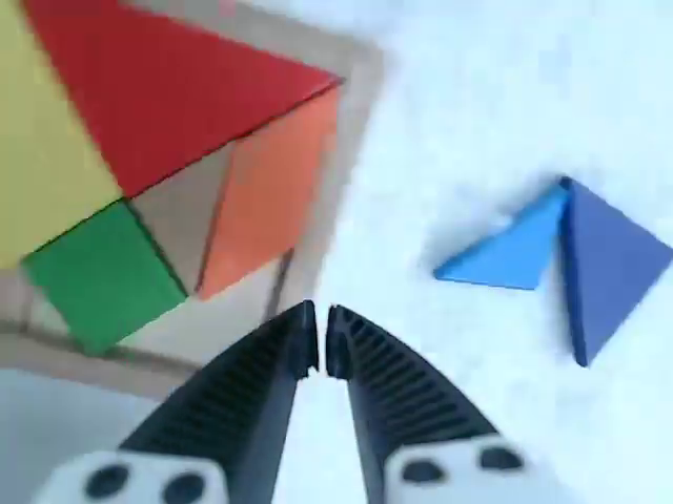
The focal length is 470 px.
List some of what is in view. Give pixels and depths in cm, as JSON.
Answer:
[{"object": "light blue triangle", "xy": [505, 257], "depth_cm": 14.5}, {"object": "dark blue triangle", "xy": [610, 268], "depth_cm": 14.9}]

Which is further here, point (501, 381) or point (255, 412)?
point (501, 381)

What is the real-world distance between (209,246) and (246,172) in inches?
0.96

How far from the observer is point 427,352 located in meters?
0.161

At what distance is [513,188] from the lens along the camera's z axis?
0.490 feet

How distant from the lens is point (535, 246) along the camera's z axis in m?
0.145

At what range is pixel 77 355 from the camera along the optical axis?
0.489 feet

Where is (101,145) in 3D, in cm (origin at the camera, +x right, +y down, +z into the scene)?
(-6.8, -3.0, 13.1)

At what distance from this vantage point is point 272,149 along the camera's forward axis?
0.441 ft

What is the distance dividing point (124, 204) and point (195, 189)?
0.067 ft

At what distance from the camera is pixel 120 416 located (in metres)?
0.161

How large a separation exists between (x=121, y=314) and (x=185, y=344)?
0.073 feet

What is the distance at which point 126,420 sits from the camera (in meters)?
0.161

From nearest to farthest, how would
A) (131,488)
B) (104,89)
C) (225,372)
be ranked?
(131,488) → (225,372) → (104,89)

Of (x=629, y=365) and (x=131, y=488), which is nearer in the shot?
(x=131, y=488)

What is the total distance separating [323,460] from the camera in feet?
0.552

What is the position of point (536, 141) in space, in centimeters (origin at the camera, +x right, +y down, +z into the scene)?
(5.8, -3.4, 14.6)

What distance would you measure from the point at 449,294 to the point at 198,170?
87 mm
